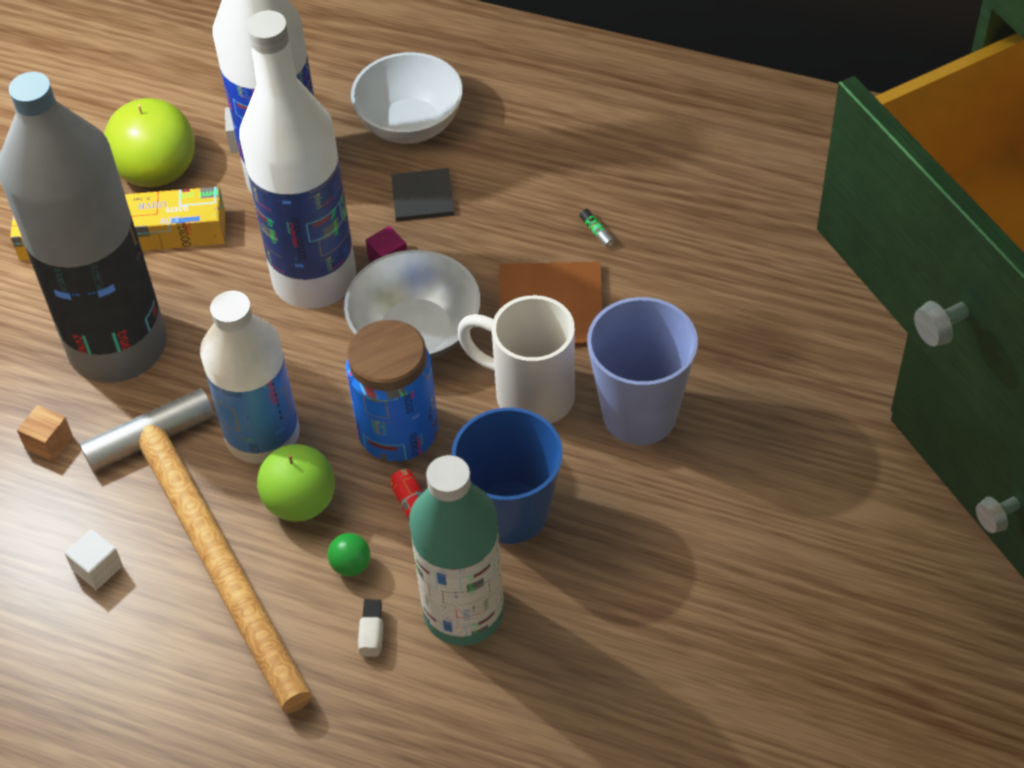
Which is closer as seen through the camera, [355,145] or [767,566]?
[767,566]

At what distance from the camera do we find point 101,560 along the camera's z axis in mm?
1452

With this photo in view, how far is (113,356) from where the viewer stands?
156.2 centimetres

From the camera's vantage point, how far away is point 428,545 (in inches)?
52.03

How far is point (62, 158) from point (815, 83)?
745 millimetres

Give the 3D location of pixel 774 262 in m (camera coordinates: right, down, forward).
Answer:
(0.234, -0.108, 1.644)

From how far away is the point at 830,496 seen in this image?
1.497 m

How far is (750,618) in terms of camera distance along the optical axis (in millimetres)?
1434

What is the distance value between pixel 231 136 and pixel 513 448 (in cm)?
45.7

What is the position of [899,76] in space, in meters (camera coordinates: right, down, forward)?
(0.379, -0.301, 1.807)

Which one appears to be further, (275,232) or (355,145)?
(355,145)

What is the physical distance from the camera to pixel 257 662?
1.408m

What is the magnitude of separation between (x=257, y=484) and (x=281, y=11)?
39.9 cm

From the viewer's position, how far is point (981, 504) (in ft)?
4.538

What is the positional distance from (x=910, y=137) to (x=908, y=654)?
469mm

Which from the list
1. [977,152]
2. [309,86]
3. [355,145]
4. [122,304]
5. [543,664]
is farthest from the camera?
[355,145]

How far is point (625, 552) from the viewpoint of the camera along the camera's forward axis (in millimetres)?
1473
